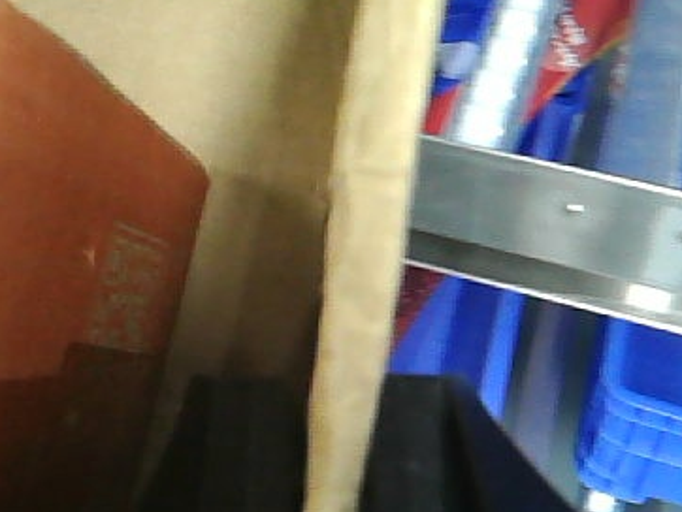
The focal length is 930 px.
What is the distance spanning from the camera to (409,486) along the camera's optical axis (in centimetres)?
9.0

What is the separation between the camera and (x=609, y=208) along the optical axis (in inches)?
16.78

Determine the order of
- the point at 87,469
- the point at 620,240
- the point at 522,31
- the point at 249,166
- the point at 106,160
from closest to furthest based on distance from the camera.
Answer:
the point at 106,160, the point at 87,469, the point at 249,166, the point at 620,240, the point at 522,31

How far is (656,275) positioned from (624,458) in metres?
0.413

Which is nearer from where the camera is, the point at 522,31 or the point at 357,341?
the point at 357,341

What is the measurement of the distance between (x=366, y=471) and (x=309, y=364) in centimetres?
14.8

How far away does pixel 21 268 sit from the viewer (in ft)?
0.380

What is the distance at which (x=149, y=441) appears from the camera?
0.744 feet

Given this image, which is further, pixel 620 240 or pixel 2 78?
pixel 620 240

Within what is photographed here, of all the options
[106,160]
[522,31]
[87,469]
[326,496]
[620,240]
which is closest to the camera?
[326,496]

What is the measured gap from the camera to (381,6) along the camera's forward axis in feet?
0.296

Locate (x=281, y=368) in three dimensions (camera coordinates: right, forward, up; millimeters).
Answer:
(-15, 246, -29)

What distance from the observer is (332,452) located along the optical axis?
86 millimetres

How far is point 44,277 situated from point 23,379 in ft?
0.045

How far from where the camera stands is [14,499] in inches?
5.26

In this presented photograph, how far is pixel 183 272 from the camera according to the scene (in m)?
0.243

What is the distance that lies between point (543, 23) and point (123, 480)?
0.454 meters

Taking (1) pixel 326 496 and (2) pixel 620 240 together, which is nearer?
(1) pixel 326 496

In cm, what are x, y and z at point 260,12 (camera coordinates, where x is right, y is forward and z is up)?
(-2.4, 27.3, 7.3)

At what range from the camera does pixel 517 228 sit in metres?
0.444

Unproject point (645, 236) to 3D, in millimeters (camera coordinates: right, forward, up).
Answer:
(139, 431, 9)

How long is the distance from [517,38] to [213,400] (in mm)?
489
